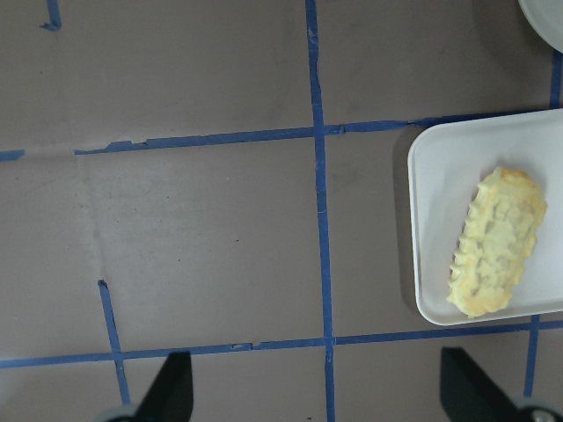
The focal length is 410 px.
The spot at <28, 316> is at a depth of 45.9 centimetres.
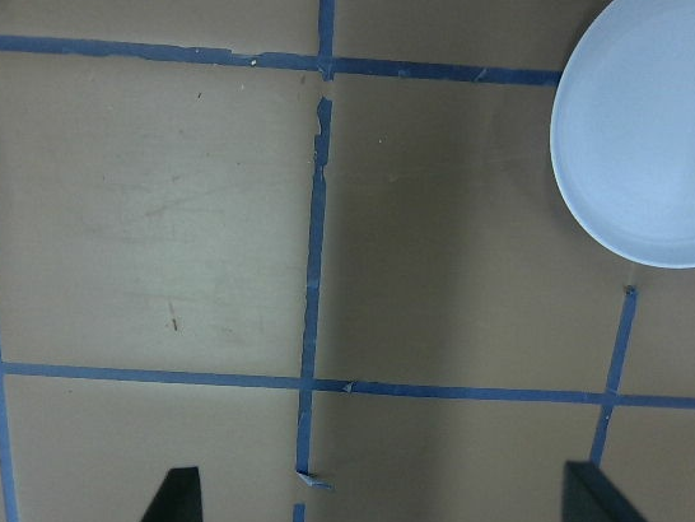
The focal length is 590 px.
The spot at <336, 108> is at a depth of 40.3 centimetres.
